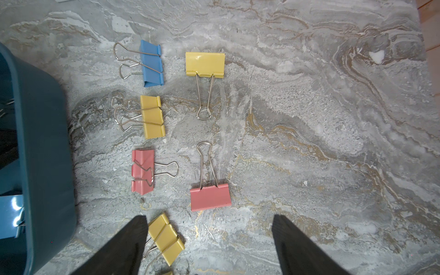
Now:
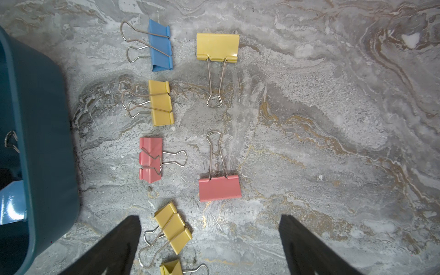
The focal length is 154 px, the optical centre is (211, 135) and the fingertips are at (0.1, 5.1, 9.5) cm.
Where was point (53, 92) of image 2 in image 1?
[51, 106]
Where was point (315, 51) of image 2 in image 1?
[295, 67]
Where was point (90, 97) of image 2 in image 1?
[83, 112]
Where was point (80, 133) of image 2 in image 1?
[72, 148]
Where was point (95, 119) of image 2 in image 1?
[88, 133]
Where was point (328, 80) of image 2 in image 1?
[307, 92]
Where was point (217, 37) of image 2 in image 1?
[204, 54]
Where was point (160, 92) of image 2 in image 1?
[151, 107]
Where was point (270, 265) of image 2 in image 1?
[262, 272]
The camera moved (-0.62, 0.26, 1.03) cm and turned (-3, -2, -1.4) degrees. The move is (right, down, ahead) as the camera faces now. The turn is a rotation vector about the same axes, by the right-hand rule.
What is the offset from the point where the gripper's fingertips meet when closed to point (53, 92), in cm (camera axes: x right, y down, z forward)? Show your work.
In image 1: (51, 106)
Lens distortion: small
Without the rotation = (51, 106) rotated by (3, 2, 1.4) degrees = (61, 95)
Parallax in x = 61 − 53 = 8 px, too small to triangulate
Depth ≈ 18.1 cm
Right of the camera ≈ -18.5 cm
Down from the camera ≈ -4.8 cm
From the fingertips = (right, down, depth) − fingertips = (-18.5, -4.8, 18.1) − (0.1, 5.1, 9.5) = (-18.6, -9.9, 8.6) cm
Would closing now pinch that exact spot? no
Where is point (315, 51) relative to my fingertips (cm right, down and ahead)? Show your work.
In image 1: (295, 67)
Lens distortion: small
Without the rotation = (295, 67) rotated by (3, 2, 1.4) degrees = (306, 58)
Parallax in x = 306 − 315 = -9 px, too small to triangulate
Depth ≈ 19.7 cm
Right of the camera ≈ 13.5 cm
Down from the camera ≈ -10.1 cm
From the fingertips = (right, down, depth) − fingertips = (13.5, -10.1, 19.7) − (0.1, 5.1, 9.5) = (13.4, -15.2, 10.2) cm
Would closing now pinch that exact spot? no
